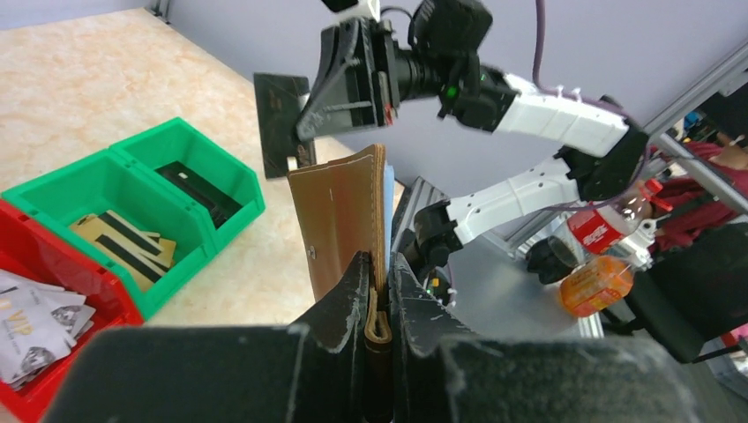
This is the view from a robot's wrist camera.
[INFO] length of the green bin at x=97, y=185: 18.2cm
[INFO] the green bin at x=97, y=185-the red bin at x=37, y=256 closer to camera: the red bin
